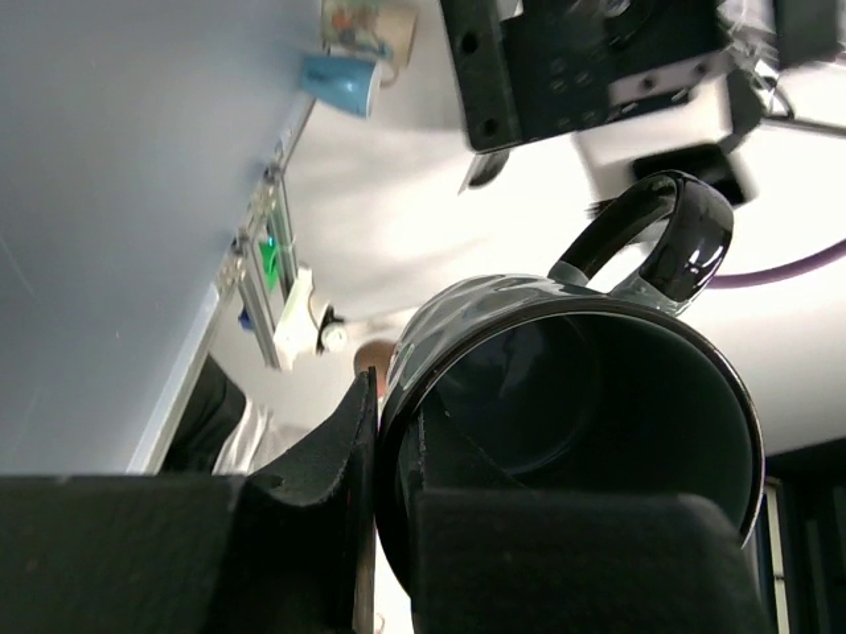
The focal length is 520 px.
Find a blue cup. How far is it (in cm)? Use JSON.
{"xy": [345, 82], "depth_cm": 73.5}
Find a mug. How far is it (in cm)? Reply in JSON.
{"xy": [579, 388], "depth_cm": 17.5}
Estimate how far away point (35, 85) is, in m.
0.29
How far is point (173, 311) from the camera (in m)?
0.54
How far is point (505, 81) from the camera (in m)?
0.20
